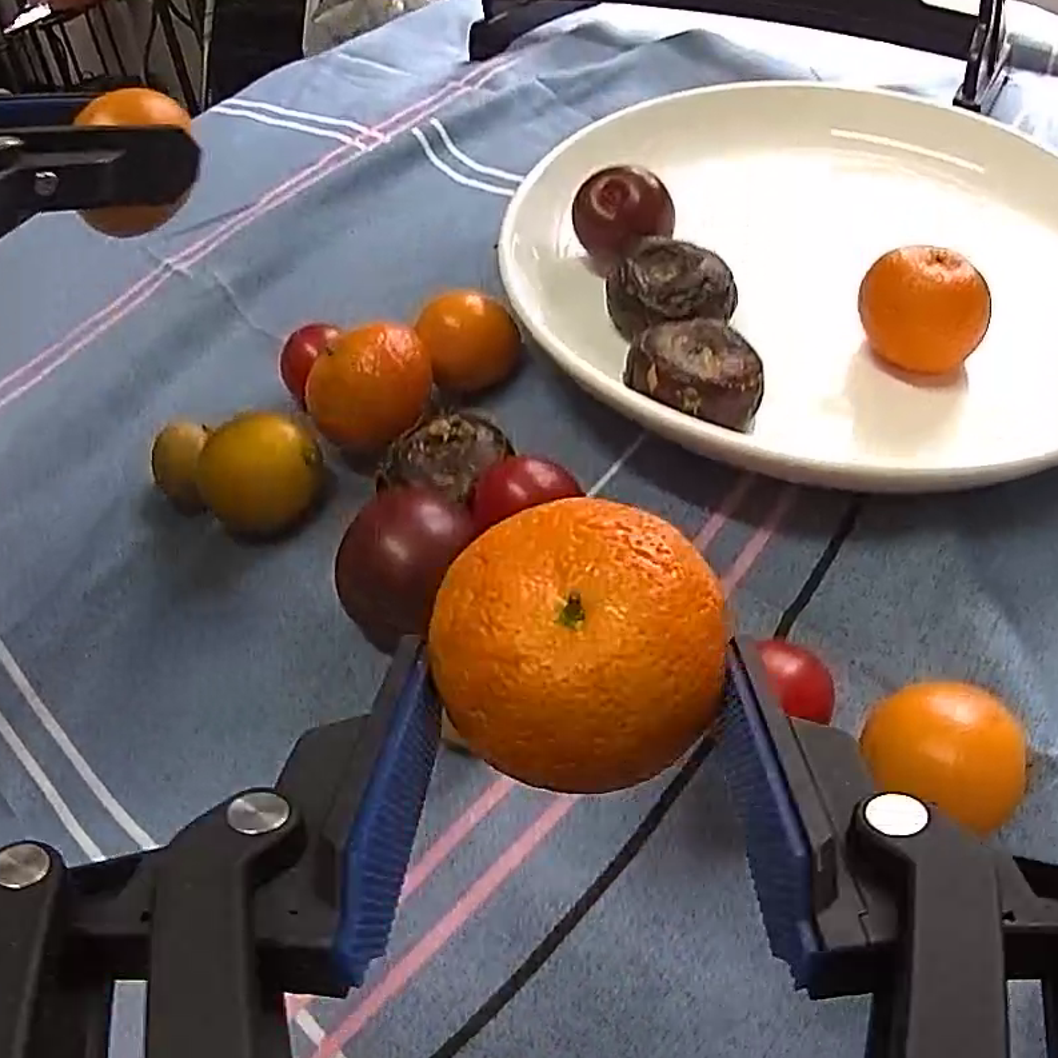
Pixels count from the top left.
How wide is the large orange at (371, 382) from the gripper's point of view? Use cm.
Around 4.2cm across.

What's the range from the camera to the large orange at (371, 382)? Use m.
0.241m.

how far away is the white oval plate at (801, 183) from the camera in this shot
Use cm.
I'd estimate 35.2cm.

